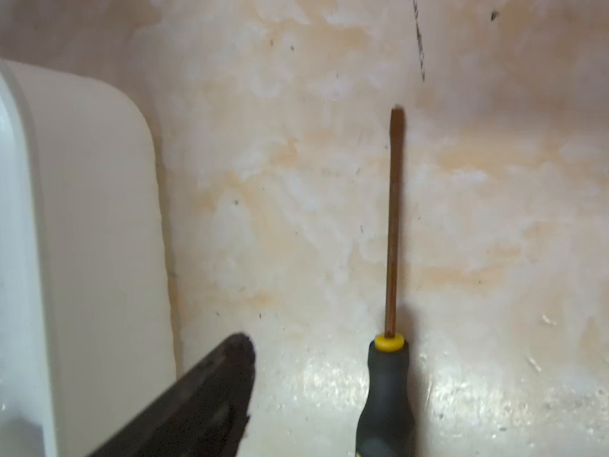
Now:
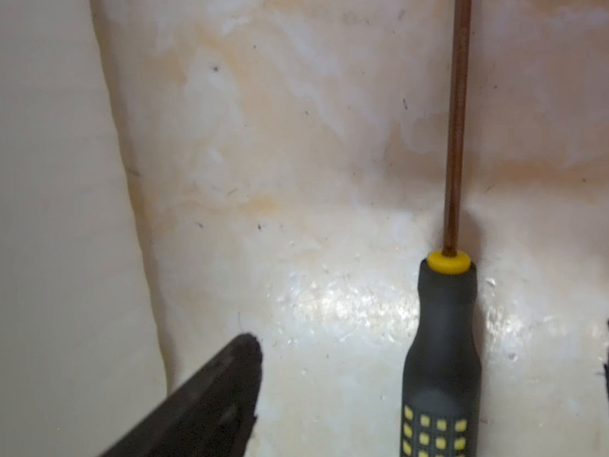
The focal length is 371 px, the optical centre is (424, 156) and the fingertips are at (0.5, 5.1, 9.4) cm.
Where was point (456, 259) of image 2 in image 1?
[393, 340]
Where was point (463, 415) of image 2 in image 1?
out of view
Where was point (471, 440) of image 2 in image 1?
out of view
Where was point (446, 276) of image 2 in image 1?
[386, 353]
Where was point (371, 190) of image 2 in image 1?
[339, 288]
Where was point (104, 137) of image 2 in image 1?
[156, 250]
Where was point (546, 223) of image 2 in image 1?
[457, 312]
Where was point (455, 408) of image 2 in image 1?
[390, 452]
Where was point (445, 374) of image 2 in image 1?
[385, 426]
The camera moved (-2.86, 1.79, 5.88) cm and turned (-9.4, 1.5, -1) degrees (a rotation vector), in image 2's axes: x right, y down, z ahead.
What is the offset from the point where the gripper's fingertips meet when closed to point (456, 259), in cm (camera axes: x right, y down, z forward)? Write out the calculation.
In image 1: (393, 340)
Lens distortion: small
Corrected for the turn = (393, 340) rotated by (9.4, -1.5, 1) degrees = (383, 269)
Shift in x = 383 - 456 = -73 px
Pixels from centre = 383 - 424 = -41 px
Depth = (focal length * move right - pixels from centre * move ahead) / shift = (371 * (-2.86) - (-41) * 5.88) / (-73) = (-1061.06 - (-241.08)) / (-73) = -819.98 / (-73) = 11.2 cm
Right of the camera: about 1.0 cm
Down from the camera: about 2.9 cm
From the fingertips = (right, down, depth) - fingertips = (1.0, 2.9, 11.2) - (0.5, 5.1, 9.4) = (0.5, -2.2, 1.8) cm
Between the fingers? no
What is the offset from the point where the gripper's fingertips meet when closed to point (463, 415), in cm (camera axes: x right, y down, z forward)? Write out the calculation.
In image 1: out of view, so can't triangulate
Depth by eye: about 11.0 cm
Right of the camera: about 1.2 cm
Down from the camera: about 7.2 cm
From the fingertips = (right, down, depth) - fingertips = (1.2, 7.2, 11.0) - (0.5, 5.1, 9.4) = (0.7, 2.1, 1.6) cm
Between the fingers? no
